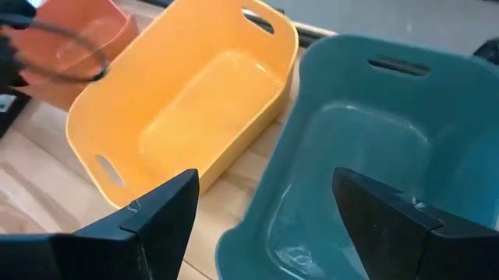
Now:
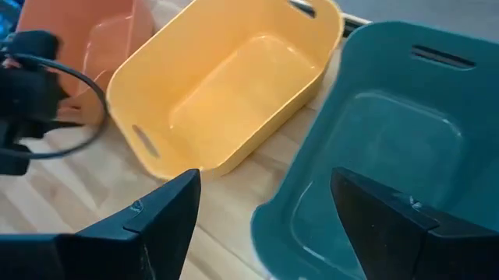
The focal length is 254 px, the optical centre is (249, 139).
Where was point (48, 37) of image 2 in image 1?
moved
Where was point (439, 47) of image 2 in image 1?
[393, 58]
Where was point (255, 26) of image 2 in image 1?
[221, 43]
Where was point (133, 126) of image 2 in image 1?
[96, 156]
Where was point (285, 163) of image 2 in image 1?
[255, 180]
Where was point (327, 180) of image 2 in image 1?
[300, 194]
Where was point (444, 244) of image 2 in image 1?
on the gripper
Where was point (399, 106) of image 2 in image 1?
[366, 116]
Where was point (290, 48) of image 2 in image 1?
[259, 65]
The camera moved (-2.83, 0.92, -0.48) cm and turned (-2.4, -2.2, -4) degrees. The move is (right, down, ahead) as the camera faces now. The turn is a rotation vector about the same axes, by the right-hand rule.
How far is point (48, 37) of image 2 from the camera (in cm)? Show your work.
Match in image 1: it moved, so can't triangulate
Depth ≈ 31.3 cm
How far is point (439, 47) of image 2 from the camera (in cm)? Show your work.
Match in image 1: (393, 58)
Lens distortion: small
With the camera's turn undone = (393, 58) rotated by (2.4, 2.2, 4) degrees = (414, 55)
Shift in x = 414 - 439 = -25 px
Pixels from centre = 414 - 249 = 165 px
Depth = (focal length × move right - pixels from centre × move ahead) / shift = (254 × (-2.83) - 165 × (-0.48)) / (-25) = (-718.82 - (-79.2)) / (-25) = -639.62 / (-25) = 25.6 cm
